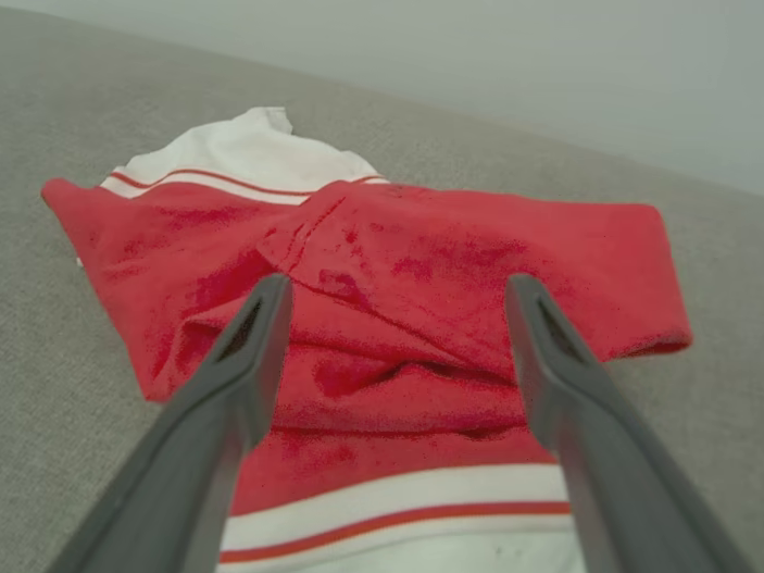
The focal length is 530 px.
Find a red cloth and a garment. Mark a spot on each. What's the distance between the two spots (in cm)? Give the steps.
Red cloth: pixel (396, 253), depth ≈ 19.1 cm
Garment: pixel (400, 525), depth ≈ 16.4 cm
Gap across the image ≈ 8.5 cm
Depth gap = 19.1 - 16.4 = 2.7 cm
Straight-line distance = √(gap across the image² + depth gap²) = √(8.5² + 2.7²) = 8.9 cm
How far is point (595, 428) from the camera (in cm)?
7.3
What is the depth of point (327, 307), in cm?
18.3
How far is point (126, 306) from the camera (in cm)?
20.0
